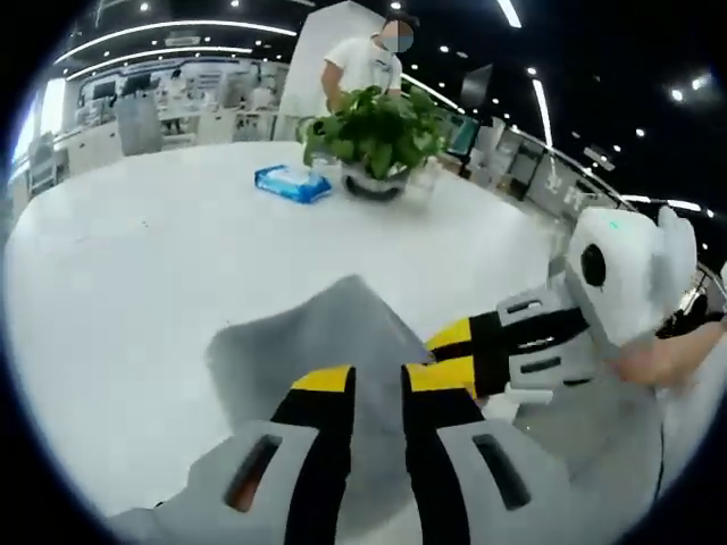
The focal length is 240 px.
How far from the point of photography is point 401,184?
0.572m

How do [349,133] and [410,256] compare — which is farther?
[349,133]

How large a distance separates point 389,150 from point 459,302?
1.106 ft

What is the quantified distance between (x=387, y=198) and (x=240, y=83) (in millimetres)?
3345

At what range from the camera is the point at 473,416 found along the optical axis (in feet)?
0.207

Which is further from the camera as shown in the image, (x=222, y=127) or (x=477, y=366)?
(x=222, y=127)

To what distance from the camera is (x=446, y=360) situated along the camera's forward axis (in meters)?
0.141

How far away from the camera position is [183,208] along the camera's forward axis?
1.156ft

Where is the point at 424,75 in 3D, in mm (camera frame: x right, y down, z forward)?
(1198, -4395, 4270)

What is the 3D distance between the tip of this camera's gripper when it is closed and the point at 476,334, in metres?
0.076

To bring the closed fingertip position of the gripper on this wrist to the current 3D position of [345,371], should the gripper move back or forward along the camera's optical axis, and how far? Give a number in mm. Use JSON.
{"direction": "back", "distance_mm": 22}

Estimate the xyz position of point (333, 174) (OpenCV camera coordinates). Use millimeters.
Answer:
(-124, -282, 718)

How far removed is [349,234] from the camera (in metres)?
0.441

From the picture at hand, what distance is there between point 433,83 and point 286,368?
6268 mm

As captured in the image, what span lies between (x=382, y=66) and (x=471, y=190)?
3.426ft

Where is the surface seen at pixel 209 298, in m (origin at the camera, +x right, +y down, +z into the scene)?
(-0.192, 0.040, 0.235)

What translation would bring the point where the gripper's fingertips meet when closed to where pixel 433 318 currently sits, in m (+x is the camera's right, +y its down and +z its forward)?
(0.087, 0.026, 0.201)

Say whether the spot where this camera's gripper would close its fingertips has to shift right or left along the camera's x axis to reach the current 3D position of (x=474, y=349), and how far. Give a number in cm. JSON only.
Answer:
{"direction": "right", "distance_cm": 7.0}

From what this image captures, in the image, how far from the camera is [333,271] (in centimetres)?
34.5

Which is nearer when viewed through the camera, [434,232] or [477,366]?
[477,366]

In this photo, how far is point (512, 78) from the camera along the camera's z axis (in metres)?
3.258

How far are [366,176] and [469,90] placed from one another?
1747mm

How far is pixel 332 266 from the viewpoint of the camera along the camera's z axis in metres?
0.353

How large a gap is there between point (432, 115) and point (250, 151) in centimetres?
63.3

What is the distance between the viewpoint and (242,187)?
1.575 ft

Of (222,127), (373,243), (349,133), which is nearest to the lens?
(373,243)

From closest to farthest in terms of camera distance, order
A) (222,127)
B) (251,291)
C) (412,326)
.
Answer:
1. (251,291)
2. (412,326)
3. (222,127)
